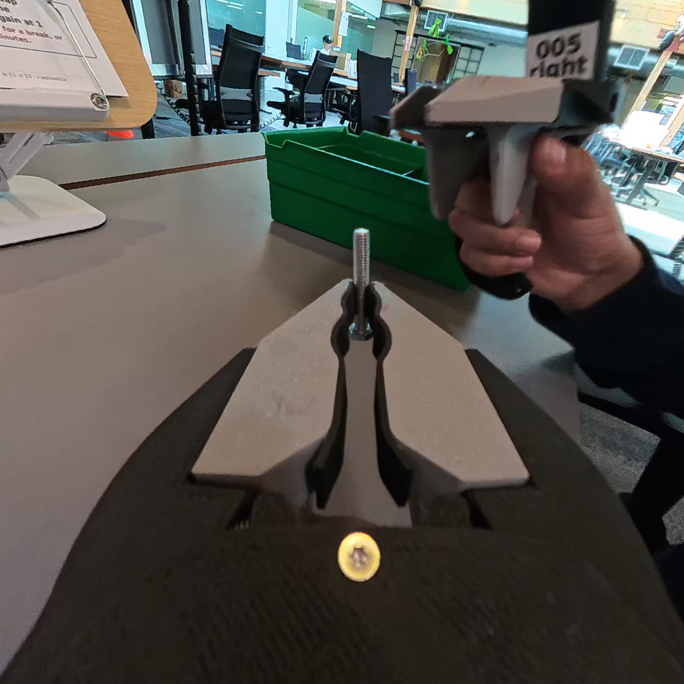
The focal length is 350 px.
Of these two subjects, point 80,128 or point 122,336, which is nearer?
point 122,336

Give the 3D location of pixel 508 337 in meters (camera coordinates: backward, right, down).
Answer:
(-0.325, 0.163, -0.007)

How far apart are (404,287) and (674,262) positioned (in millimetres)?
4124

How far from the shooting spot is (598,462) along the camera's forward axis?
1191 millimetres

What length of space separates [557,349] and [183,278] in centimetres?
35.7

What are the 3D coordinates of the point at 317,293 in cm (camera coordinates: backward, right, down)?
(-33.4, -2.2, -4.9)

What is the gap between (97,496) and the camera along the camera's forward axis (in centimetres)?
17.4

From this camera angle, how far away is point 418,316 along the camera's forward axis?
0.351ft

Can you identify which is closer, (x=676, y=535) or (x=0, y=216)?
(x=0, y=216)

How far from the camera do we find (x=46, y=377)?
22.0cm

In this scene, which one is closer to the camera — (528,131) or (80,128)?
(528,131)

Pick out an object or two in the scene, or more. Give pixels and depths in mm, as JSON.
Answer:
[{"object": "paper stand", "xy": [17, 189], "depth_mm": 389}, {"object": "bolt", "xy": [361, 260], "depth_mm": 126}, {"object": "green bin", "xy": [352, 189], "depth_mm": 365}, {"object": "counter", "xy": [107, 327], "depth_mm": 257}]

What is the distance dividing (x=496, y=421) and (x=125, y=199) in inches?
19.63

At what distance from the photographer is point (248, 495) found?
0.065 m

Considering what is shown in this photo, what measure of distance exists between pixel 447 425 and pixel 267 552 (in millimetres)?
41

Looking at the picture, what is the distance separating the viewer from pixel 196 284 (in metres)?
0.314

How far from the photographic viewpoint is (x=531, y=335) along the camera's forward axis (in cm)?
33.3

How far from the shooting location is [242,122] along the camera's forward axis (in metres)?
2.874
